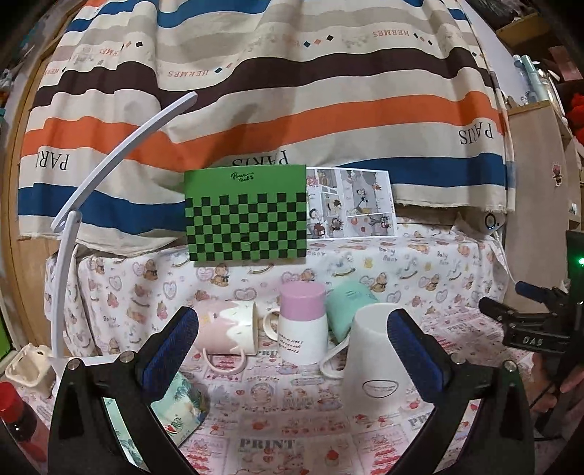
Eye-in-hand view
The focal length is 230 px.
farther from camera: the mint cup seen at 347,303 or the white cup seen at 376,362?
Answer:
mint cup
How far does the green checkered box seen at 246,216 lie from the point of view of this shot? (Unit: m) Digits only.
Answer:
0.305
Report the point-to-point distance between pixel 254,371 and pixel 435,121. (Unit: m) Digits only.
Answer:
0.574
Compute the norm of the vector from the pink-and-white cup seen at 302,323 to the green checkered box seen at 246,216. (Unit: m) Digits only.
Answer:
0.164
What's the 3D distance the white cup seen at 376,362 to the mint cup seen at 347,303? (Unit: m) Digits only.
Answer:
0.139
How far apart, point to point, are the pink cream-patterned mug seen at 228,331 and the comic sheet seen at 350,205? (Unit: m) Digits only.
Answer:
0.339
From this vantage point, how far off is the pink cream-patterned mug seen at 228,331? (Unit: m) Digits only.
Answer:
0.276
